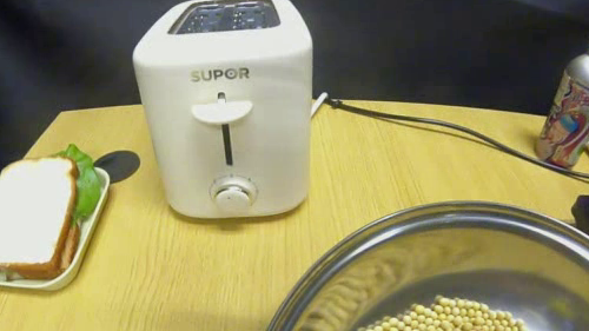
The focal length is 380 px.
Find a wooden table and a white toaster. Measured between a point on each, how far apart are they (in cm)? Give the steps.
Wooden table: pixel (170, 279), depth: about 26.7 cm
White toaster: pixel (224, 105), depth: about 22.2 cm
Gap across the image: about 13.8 cm
Depth gap = 26.7 - 22.2 = 4.5 cm
Distance = sqrt(gap across the image^2 + depth gap^2) = sqrt(13.8^2 + 4.5^2) = 14.5 cm
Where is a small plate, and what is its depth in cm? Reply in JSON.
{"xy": [54, 283], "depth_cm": 24.1}
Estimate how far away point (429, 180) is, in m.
0.35
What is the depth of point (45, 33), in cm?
43.3
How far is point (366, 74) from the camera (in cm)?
53.4
